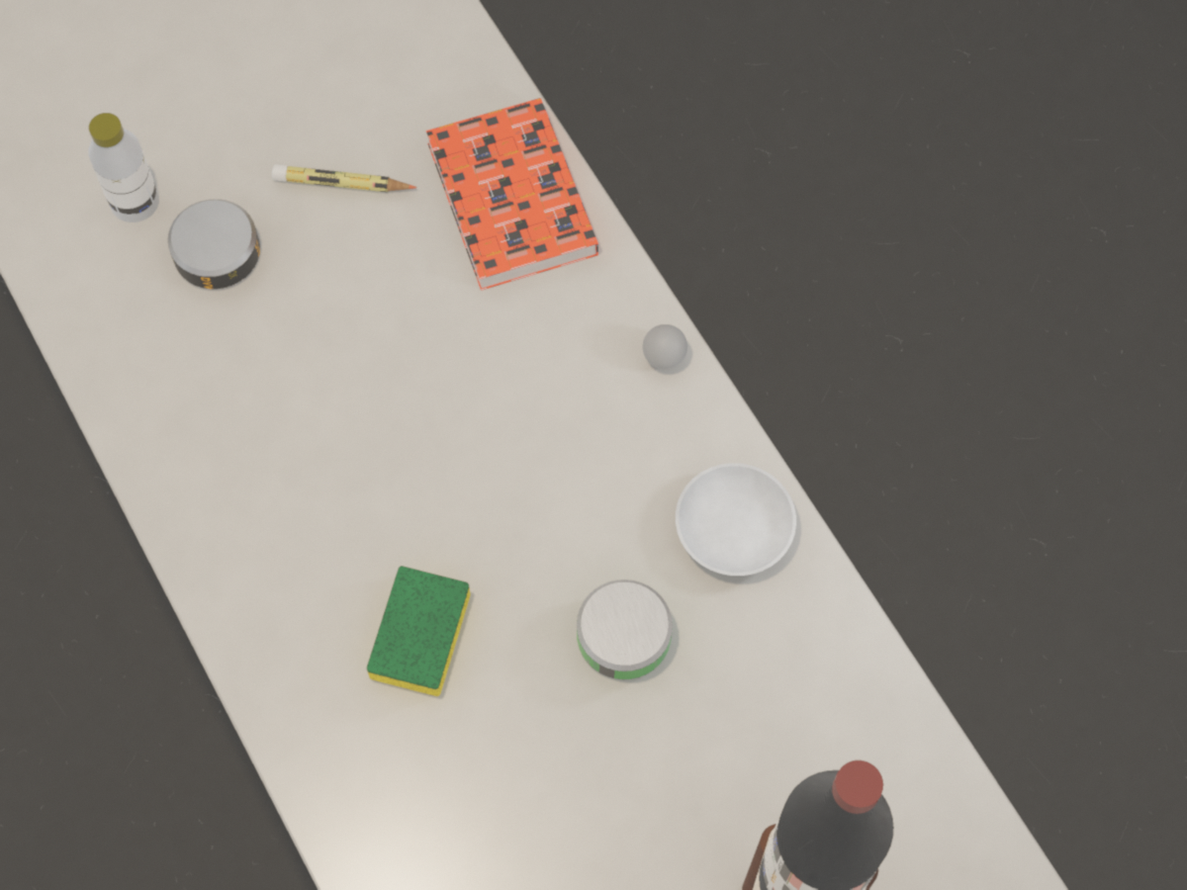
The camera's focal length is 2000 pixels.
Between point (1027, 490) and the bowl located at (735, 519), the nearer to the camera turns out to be the bowl located at (735, 519).
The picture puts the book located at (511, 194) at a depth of 1.95 m.
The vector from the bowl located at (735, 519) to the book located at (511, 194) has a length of 0.39 m.
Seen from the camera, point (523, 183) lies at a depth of 1.96 m.
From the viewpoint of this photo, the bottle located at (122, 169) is 1.88 m away.
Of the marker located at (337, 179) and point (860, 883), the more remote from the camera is the marker located at (337, 179).
